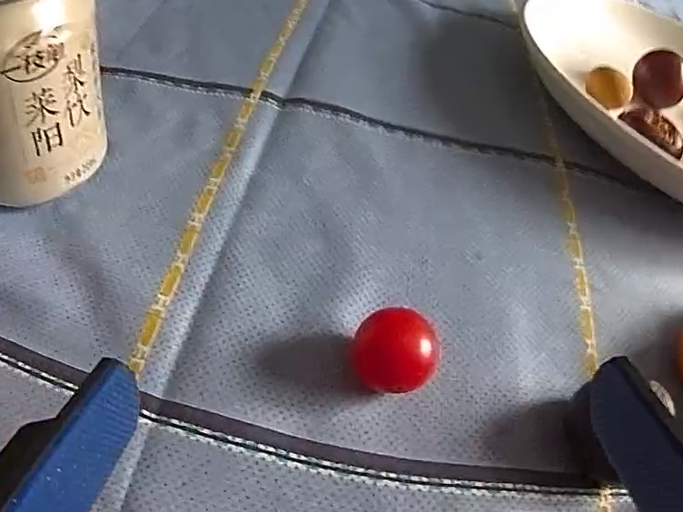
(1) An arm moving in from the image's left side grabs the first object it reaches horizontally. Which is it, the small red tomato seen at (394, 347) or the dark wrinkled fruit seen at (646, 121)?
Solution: the small red tomato
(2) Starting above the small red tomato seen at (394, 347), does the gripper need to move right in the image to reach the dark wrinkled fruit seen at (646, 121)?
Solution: yes
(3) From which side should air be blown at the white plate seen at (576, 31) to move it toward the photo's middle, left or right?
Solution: right
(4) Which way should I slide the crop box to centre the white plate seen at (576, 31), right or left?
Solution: right
